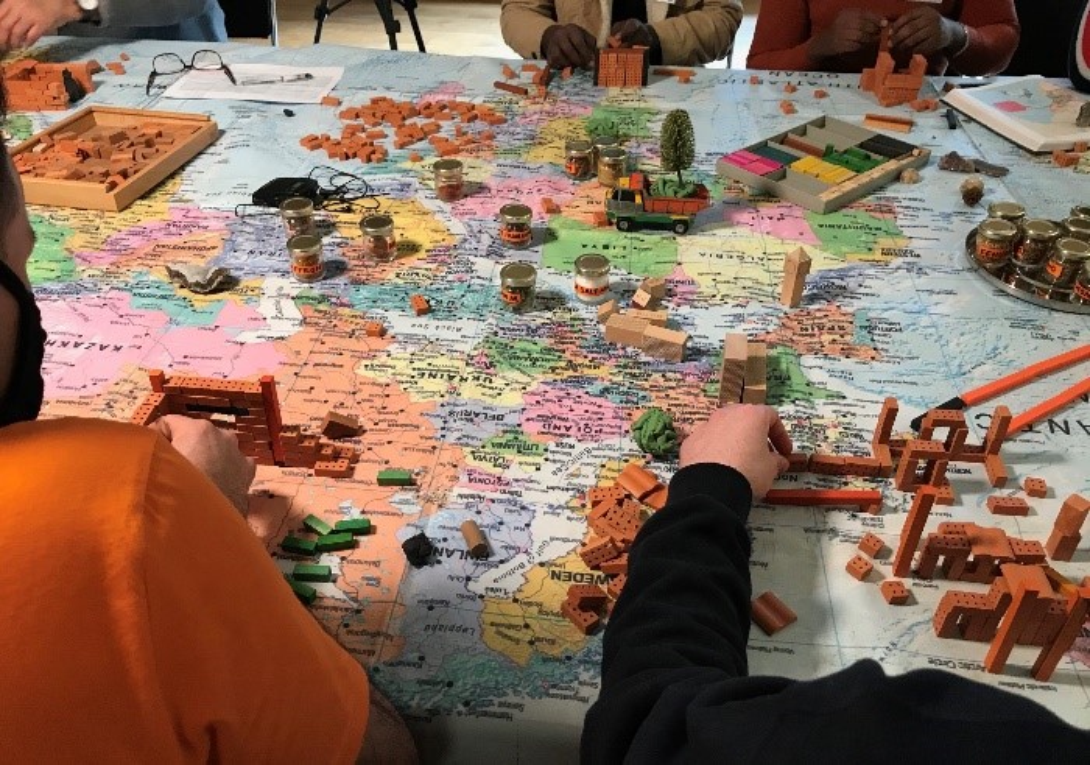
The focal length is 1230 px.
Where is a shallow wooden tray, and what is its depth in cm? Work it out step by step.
Pixel: (131, 184)
Opposite edges: (24, 187), (218, 126)
Size in the image = √((218 − 24)² + (187 − 126)²) = 203 px
Real size ≈ 27.8 cm
Distance from the camera = focal length × real size ÷ size in the image = 1230 × 27.8 ÷ 203 = 168.4 cm
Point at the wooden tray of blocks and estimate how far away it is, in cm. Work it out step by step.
Pixel: (108, 156)
Opposite edges: (21, 175), (218, 130)
Size in the image = √((218 − 21)² + (175 − 130)²) = 202 px
Real size ≈ 28.7 cm
Distance from the camera = focal length × real size ÷ size in the image = 1230 × 28.7 ÷ 202 = 174.8 cm
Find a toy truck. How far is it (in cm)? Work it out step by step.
Pixel: (651, 207)
Opposite edges: (606, 203), (704, 207)
Size in the image = √((704 − 606)² + (207 − 203)²) = 98 px
Real size ≈ 13.0 cm
Distance from the camera = focal length × real size ÷ size in the image = 1230 × 13.0 ÷ 98 = 163.2 cm
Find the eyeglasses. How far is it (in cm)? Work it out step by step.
Pixel: (181, 66)
Opposite edges: (151, 69), (226, 64)
Size in the image = √((226 − 151)² + (69 − 64)²) = 75 px
Real size ≈ 12.6 cm
Distance from the camera = focal length × real size ÷ size in the image = 1230 × 12.6 ÷ 75 = 206.6 cm
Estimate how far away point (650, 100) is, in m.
1.989
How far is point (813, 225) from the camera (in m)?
1.642
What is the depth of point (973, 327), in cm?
144.9
